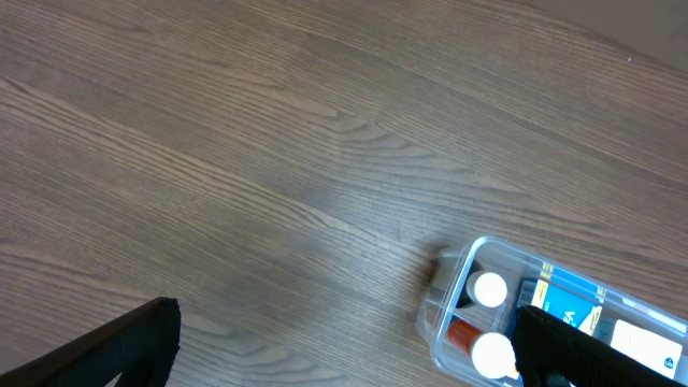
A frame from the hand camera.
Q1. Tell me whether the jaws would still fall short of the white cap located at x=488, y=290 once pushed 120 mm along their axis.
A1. Yep.

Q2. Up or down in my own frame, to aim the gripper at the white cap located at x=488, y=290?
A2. down

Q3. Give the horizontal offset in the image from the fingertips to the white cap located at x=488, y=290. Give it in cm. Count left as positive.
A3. -12.6

